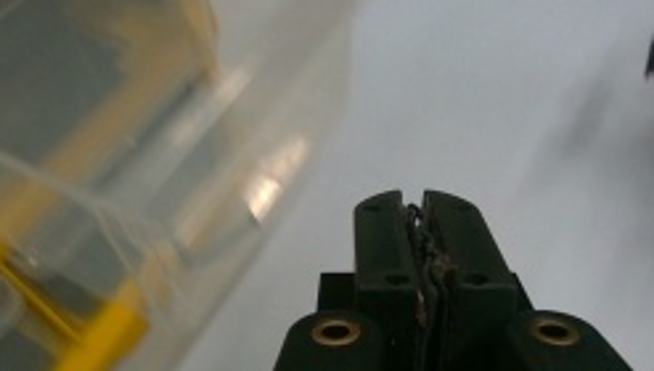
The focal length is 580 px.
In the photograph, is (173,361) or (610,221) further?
(610,221)

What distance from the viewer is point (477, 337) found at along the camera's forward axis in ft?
0.251

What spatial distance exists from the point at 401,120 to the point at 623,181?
0.484ft

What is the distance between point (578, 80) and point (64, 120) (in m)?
0.344

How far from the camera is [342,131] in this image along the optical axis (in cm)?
38.6

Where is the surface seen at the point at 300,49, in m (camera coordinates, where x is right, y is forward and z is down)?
(-0.007, 0.153, -0.035)

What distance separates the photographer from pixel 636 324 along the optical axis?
0.981 feet

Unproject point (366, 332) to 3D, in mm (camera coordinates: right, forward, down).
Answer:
(5, 71, 18)

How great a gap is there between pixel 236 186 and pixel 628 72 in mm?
354

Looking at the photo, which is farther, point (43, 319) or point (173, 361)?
point (173, 361)

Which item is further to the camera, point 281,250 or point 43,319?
point 281,250

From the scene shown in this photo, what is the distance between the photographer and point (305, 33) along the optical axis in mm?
154

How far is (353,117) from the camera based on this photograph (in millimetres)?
392

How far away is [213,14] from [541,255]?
0.220 metres

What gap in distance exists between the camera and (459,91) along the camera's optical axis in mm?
404

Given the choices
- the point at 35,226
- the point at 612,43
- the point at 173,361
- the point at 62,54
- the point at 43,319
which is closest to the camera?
the point at 35,226

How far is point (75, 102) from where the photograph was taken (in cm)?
19.4

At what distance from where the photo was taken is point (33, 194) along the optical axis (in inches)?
5.15

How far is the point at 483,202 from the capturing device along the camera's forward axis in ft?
1.145

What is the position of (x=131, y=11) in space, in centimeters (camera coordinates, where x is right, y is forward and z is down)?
(-6.4, 19.8, -5.7)

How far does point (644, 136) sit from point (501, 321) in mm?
357

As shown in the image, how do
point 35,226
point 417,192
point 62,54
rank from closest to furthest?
point 35,226, point 62,54, point 417,192

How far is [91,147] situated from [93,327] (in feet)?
0.366
